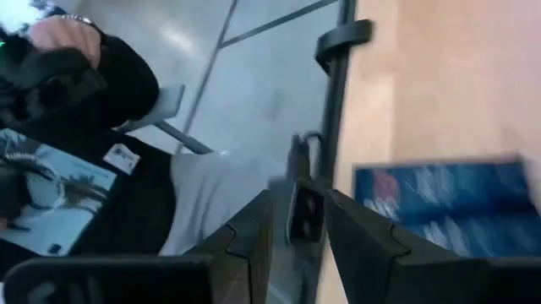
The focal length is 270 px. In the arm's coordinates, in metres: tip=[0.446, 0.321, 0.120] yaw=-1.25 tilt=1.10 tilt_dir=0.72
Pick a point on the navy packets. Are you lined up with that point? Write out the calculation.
Navy packets: at (444, 207)
Where the gripper would land if lowered straight down: (388, 255)
Gap right in the picture ≈ 0.042 m
Gap up in the picture ≈ 0.016 m
Picture right, in the arm's axes = (cos(yaw), sin(yaw)) = (cos(-1.25), sin(-1.25)) = (0.315, -0.949)
Picture up, in the arm's axes = (-sin(yaw), cos(yaw)) = (0.949, 0.315)
Move = gap right × picture right + gap up × picture up = 0.042 × (0.315, -0.949) + 0.016 × (0.949, 0.315) = (0.028, -0.035) m
Goal = tip + move = (0.446, 0.321) + (0.028, -0.035) = (0.474, 0.286) m
Length of the move = √(0.028² + (-0.035)²) = 0.045 m
Lined up (within 0.02 m)? 0.045 ≥ 0.02, so no
